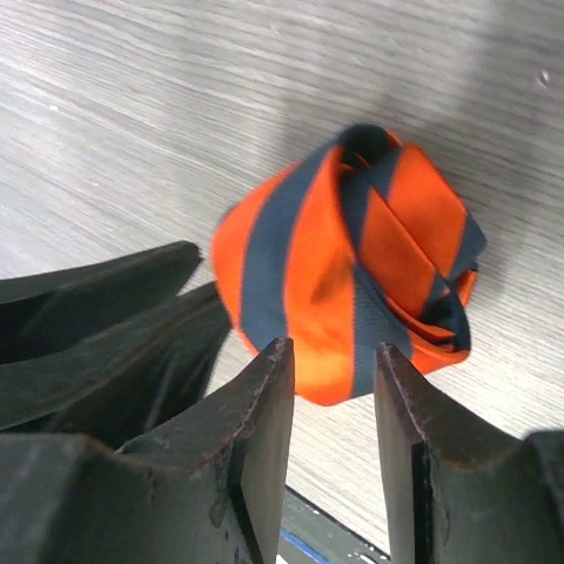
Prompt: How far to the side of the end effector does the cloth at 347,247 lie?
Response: 0.004 metres to the right

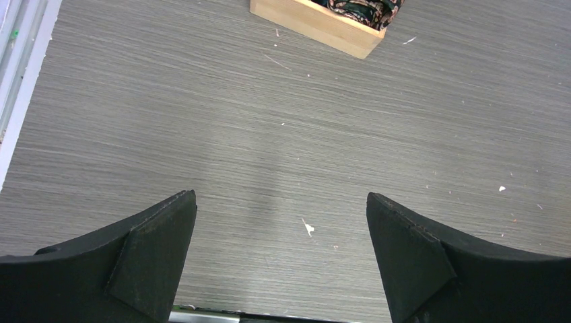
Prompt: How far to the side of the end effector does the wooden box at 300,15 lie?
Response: 0.020 metres to the right

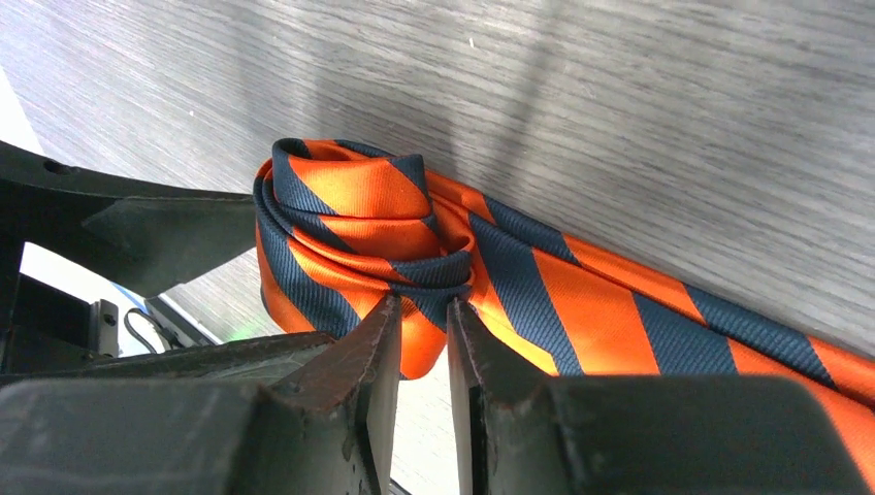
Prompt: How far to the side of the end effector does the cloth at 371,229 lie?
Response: 0.015 metres to the left

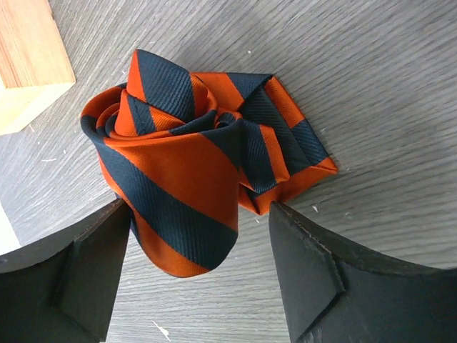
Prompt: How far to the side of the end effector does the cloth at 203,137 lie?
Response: 0.003 metres to the right

